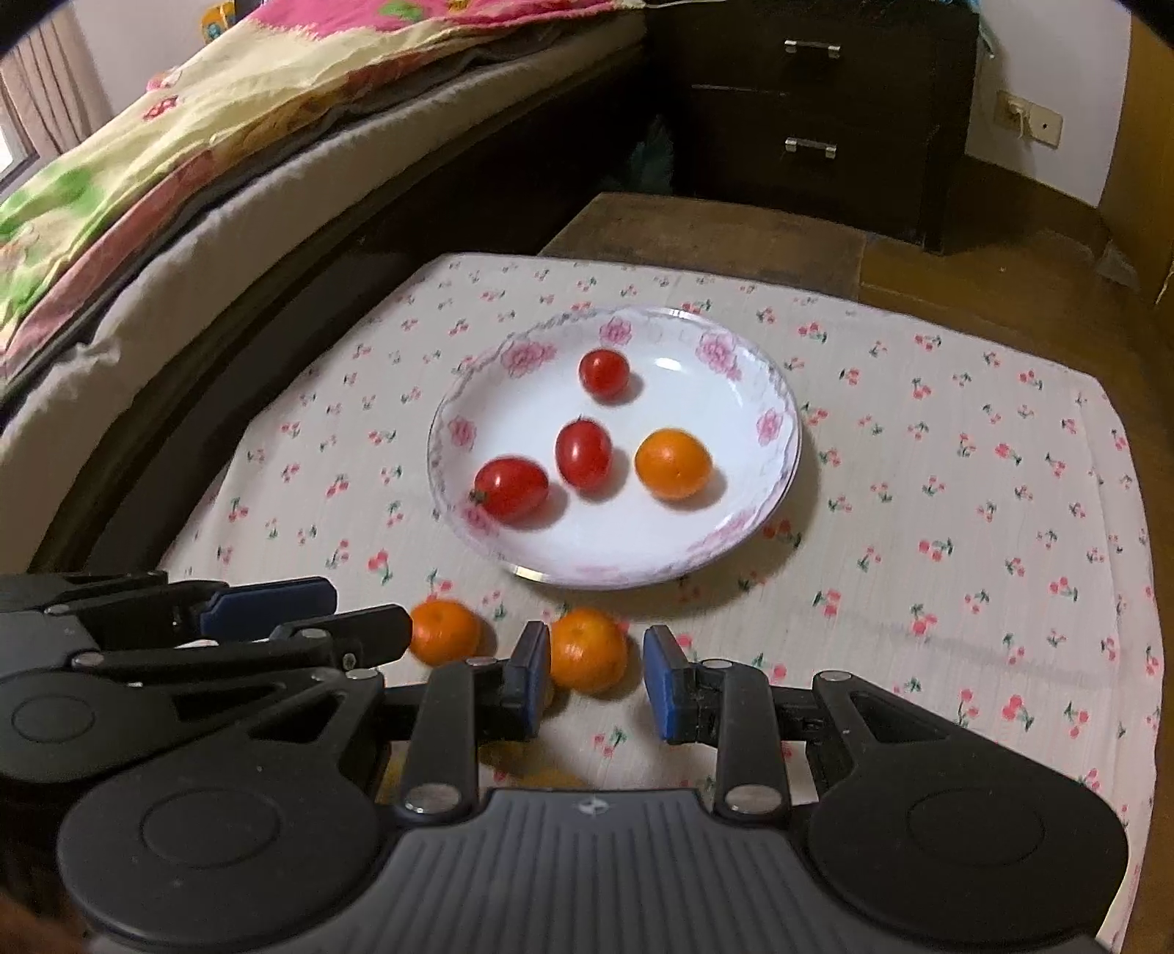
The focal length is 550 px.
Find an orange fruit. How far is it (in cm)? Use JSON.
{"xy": [674, 465], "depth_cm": 24.3}
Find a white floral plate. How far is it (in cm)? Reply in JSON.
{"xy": [698, 379], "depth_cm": 30.1}
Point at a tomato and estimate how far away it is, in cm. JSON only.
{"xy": [511, 488], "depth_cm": 24.7}
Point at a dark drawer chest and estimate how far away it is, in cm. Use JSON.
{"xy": [813, 107], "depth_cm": 68.9}
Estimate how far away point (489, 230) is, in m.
0.537
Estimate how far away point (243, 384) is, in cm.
33.1
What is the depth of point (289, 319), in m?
0.352
